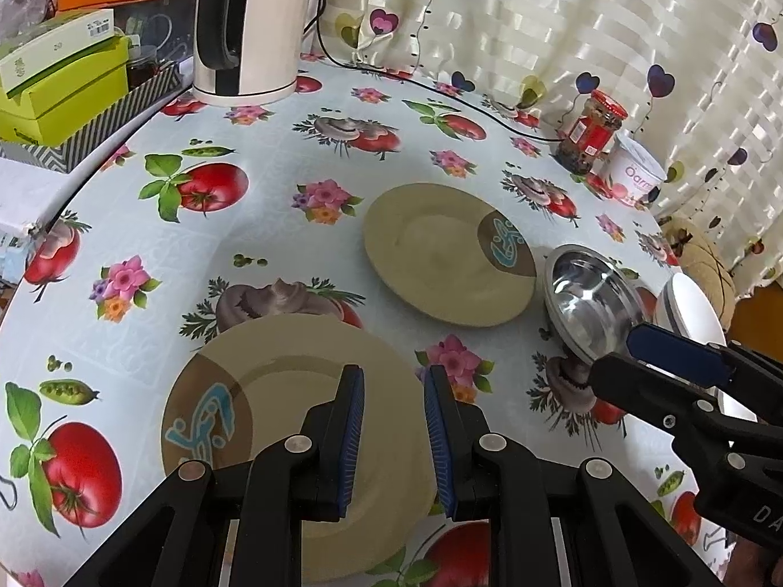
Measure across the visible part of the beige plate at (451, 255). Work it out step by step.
True size ~ 14.7 cm
Edges: (372, 205), (527, 303)
Size in pixels = sqrt((527 - 372)**2 + (303 - 205)**2) = 183 px
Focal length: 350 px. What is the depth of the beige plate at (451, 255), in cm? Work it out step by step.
Distance = focal length * true size / size in pixels = 350 * 14.7 / 183 = 28.1 cm
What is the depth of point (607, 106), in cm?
37.8
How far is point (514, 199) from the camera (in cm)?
37.4
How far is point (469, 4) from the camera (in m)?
0.381
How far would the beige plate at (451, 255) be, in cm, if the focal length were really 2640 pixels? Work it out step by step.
Distance = focal length * true size / size in pixels = 2640 * 14.7 / 183 = 212.1 cm
